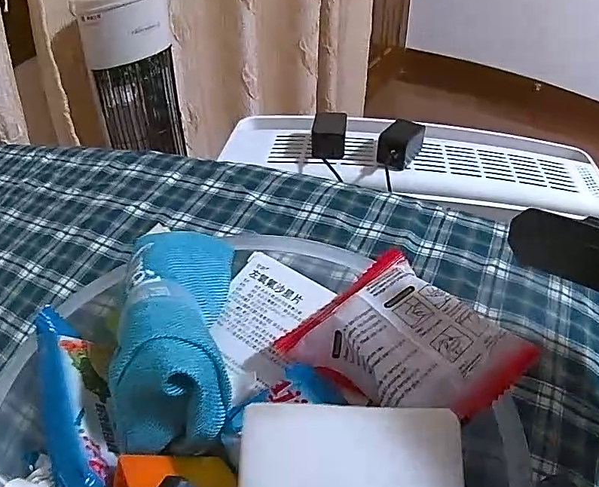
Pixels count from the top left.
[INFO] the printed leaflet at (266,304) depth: 20cm.
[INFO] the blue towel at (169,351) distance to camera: 13cm.
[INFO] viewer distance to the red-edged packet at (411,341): 15cm.
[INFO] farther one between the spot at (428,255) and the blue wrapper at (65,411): The spot at (428,255).
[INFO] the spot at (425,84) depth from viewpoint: 245cm.
